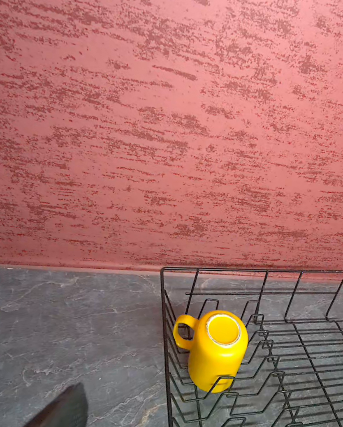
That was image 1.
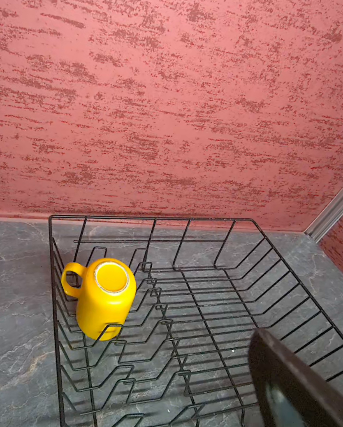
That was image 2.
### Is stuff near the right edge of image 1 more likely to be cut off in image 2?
no

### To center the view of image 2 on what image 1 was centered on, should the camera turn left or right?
left

